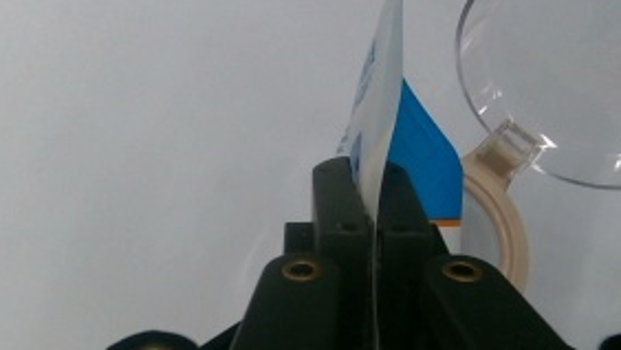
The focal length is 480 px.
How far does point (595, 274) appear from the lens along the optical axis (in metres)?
0.262

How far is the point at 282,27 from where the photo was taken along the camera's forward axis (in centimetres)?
31.4

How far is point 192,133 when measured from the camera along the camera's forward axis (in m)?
0.291

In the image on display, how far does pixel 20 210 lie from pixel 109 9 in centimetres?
13.8

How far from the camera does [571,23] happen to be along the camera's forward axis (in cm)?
31.4

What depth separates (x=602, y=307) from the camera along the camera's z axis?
0.839 feet

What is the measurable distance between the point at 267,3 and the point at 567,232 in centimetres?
23.3

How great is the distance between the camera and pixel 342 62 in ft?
1.003

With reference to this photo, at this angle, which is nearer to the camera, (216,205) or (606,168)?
(606,168)

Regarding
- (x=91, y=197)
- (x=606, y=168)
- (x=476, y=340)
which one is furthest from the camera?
(x=91, y=197)

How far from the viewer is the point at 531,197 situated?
0.277 m

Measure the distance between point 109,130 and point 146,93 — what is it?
1.26 inches

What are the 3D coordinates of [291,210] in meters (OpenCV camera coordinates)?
(-0.011, 0.021, 0.275)

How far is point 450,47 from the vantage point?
310 millimetres

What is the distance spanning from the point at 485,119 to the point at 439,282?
0.359ft

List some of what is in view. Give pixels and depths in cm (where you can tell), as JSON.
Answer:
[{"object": "pale wooden ring", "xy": [509, 234]}, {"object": "handle", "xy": [509, 150], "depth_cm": 17.4}]

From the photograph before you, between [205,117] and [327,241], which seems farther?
[205,117]

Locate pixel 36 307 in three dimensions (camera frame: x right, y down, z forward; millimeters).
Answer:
(-149, 72, 258)
